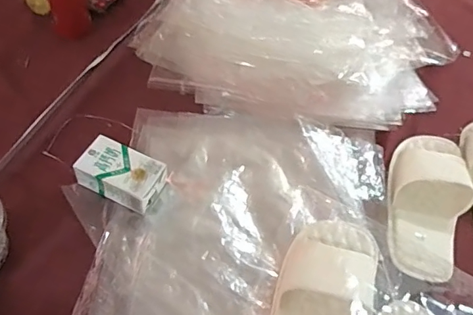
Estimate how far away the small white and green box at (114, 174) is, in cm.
63.8
